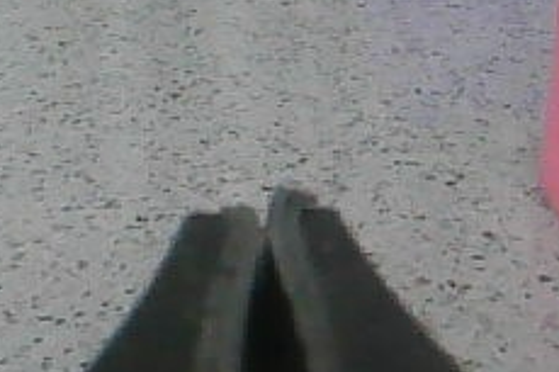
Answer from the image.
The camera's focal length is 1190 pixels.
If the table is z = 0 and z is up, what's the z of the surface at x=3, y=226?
about 0.0 centimetres
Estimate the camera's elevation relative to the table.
about 15.6 centimetres
